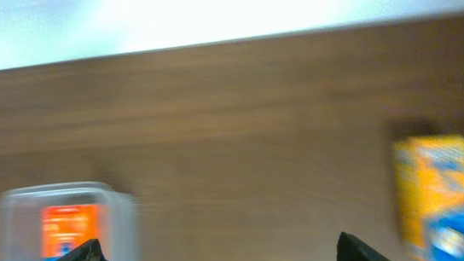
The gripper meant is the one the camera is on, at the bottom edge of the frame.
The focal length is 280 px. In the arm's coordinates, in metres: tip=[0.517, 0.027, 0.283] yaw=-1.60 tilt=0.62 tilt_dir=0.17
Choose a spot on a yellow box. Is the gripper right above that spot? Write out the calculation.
Yellow box: pixel (437, 160)
Where the gripper would land: (238, 215)
Error right in the picture ≈ 0.231 m
Error up in the picture ≈ 0.066 m
Picture right, in the arm's axes = (cos(yaw), sin(yaw)) = (cos(-1.60), sin(-1.60)) = (-0.029, -1.000)
Picture up, in the arm's axes = (-sin(yaw), cos(yaw)) = (1.000, -0.029)
Move = error right * picture right + error up * picture up = 0.231 * (-0.029, -1.000) + 0.066 * (1.000, -0.029) = (0.059, -0.233) m
New position = tip + move = (0.517, 0.027) + (0.059, -0.233) = (0.576, -0.206) m
Distance to move = sqrt(0.059^2 + (-0.233)^2) = 0.240 m
Lined up (within 0.02 m)? 0.240 >= 0.02, so no
